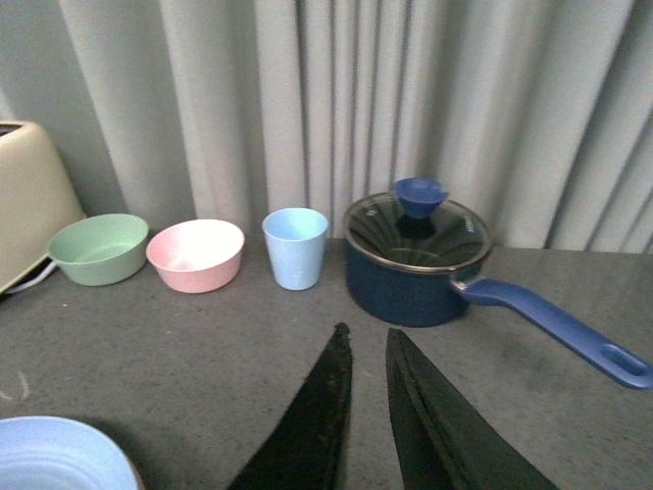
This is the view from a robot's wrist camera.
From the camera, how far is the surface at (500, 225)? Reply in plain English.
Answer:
Approximately 61.4 centimeters.
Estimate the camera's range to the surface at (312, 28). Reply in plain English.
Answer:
About 44.5 centimeters from the camera.
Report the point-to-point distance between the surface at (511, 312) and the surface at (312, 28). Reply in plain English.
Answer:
I'd say 39.8 centimeters.
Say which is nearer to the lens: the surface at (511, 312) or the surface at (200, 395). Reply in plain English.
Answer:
The surface at (200, 395) is in front.
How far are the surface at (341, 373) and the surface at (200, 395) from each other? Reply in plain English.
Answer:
About 33.7 centimeters apart.
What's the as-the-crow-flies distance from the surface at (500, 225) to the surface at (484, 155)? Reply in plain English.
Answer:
~12.9 centimeters
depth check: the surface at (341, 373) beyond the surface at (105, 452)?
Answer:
Nope.
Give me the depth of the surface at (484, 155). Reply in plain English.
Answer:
Roughly 53.6 centimeters.
